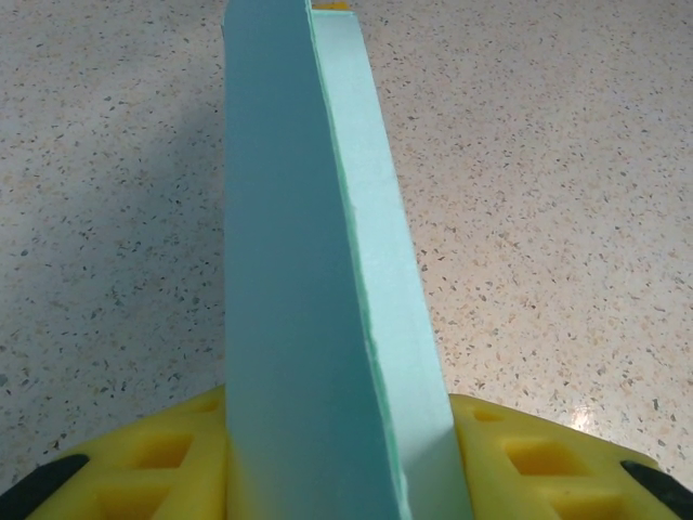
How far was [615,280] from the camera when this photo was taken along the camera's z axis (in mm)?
237

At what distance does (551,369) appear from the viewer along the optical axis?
0.684ft

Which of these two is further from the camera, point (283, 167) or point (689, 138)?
point (689, 138)

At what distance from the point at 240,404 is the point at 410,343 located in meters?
0.03

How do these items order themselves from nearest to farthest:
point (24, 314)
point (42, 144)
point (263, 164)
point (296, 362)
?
point (296, 362) < point (263, 164) < point (24, 314) < point (42, 144)

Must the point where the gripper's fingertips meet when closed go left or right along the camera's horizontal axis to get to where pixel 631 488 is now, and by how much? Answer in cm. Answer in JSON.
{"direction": "right", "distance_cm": 3.7}

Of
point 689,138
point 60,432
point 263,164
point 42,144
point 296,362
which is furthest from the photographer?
point 689,138

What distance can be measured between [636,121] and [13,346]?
40.2 centimetres

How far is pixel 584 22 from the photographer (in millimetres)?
354

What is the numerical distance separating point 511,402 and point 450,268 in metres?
0.07

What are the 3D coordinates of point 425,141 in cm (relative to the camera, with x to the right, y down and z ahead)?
(5.1, -7.6, 27.1)

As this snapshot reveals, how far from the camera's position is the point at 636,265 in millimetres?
242

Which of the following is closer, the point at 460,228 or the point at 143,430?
the point at 143,430

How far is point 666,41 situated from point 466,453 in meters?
0.44

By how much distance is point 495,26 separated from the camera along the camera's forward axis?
13.29 inches

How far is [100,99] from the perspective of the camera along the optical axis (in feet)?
0.85

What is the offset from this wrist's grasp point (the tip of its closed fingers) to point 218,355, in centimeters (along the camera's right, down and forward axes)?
(-6.1, 1.1, 10.2)

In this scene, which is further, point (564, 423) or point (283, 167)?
point (564, 423)

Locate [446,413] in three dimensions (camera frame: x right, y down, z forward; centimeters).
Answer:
(1.7, 2.6, 7.2)

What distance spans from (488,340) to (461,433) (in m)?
0.15

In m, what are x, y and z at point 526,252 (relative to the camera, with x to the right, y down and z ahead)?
(0.103, -0.004, 0.239)

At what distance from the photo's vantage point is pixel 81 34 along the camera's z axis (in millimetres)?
285

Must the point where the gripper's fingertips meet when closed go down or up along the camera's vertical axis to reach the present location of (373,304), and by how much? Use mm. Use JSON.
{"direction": "up", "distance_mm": 26}

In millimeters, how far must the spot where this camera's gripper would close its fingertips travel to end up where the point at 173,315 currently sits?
138

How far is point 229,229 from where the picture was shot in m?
0.09

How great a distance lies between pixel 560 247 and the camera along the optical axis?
0.24 m

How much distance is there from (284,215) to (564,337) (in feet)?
0.63
